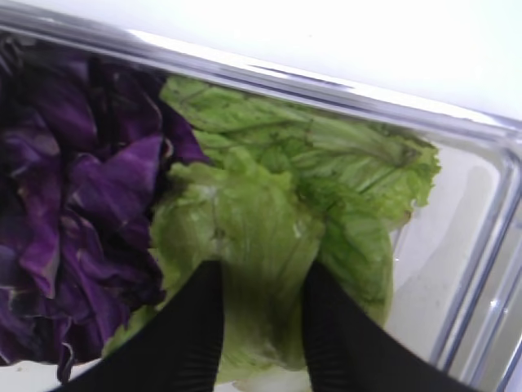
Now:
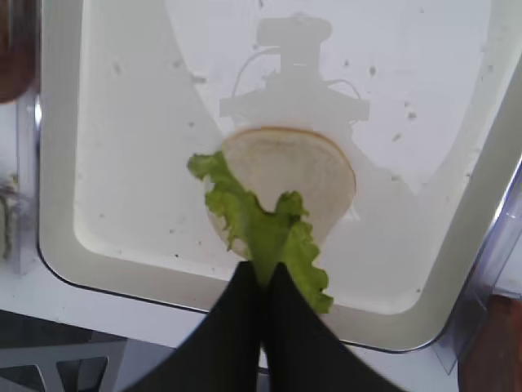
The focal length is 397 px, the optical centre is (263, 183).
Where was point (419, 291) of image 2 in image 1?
out of view
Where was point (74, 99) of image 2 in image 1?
out of view
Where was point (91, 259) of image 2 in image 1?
out of view
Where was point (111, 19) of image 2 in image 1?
out of view
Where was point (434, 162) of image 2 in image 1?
out of view
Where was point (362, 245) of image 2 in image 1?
out of view
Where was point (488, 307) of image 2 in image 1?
out of view
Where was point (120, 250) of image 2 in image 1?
out of view
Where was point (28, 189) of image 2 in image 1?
out of view
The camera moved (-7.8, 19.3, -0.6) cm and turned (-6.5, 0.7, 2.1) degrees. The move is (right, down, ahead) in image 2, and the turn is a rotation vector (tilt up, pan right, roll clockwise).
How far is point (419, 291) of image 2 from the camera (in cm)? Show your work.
Match in image 1: out of view, so can't triangulate
Depth by eye ≈ 26.4 cm
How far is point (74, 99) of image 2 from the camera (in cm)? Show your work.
Match in image 1: out of view, so can't triangulate
Depth by eye ≈ 23.4 cm
